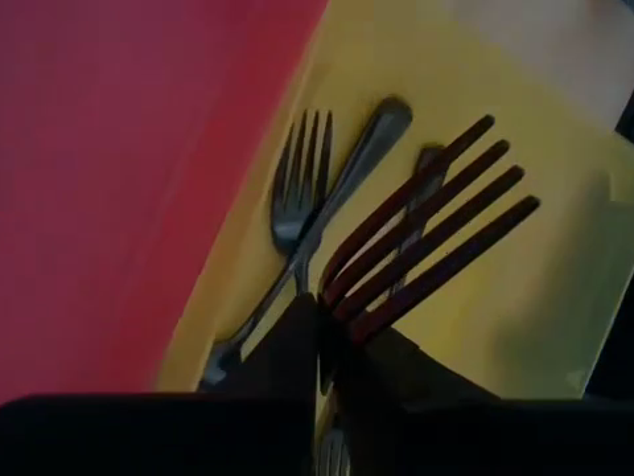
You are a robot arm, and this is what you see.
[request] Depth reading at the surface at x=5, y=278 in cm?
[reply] 15.9 centimeters
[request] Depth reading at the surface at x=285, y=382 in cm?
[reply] 6.1 centimeters
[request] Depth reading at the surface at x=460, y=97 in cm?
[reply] 24.2 centimeters
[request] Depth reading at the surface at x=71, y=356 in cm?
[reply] 17.5 centimeters
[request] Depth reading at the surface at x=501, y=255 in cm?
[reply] 27.4 centimeters
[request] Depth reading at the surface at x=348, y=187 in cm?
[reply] 21.0 centimeters
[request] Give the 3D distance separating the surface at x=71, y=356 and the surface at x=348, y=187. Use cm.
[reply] 14.5 centimeters
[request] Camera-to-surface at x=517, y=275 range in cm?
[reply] 27.8 centimeters
